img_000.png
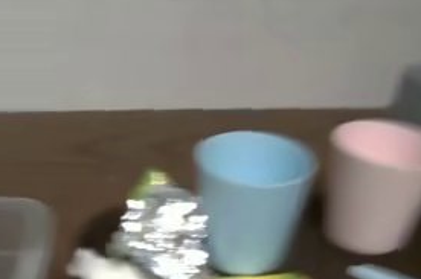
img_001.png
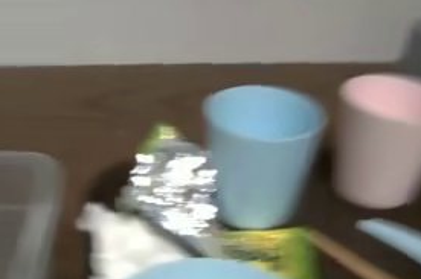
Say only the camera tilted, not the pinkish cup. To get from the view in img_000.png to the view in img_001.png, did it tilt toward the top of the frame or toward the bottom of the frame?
toward the bottom of the frame
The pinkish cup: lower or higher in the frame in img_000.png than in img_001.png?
lower
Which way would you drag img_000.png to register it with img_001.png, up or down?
up
